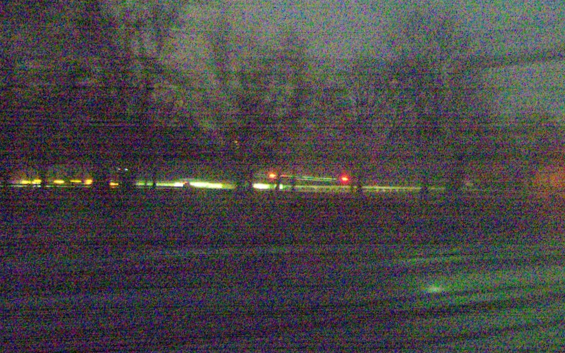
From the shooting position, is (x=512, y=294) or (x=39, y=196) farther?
(x=39, y=196)

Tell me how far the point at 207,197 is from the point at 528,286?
47990 mm

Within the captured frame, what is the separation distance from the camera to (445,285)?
2500 mm

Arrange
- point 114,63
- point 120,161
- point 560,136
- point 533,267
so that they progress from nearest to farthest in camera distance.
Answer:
point 533,267
point 114,63
point 120,161
point 560,136

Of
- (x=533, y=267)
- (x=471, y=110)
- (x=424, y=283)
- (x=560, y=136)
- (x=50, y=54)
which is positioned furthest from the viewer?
(x=560, y=136)

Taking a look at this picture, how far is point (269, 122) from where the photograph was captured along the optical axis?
25.2 meters

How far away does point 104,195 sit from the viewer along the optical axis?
4642 cm

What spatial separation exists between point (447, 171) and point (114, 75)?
15189mm

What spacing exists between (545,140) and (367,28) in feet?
243

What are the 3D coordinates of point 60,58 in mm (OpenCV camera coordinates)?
(-7687, -3956, 20191)

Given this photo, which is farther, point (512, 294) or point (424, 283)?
point (512, 294)

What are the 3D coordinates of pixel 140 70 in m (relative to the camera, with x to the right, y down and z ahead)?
(-6.74, -4.87, 27.35)

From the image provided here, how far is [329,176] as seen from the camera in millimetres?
2288

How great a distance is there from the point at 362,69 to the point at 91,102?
18879mm

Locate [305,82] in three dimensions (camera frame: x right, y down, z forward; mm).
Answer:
(1068, -4003, 24810)

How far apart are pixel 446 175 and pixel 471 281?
2082cm

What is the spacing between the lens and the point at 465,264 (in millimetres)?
2704

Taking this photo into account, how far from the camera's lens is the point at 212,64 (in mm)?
24767

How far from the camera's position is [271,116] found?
2366cm

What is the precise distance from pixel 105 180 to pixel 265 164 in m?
24.6

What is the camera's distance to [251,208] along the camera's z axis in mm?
40918

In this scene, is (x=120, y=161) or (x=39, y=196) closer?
(x=120, y=161)

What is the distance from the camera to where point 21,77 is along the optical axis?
59.8 feet
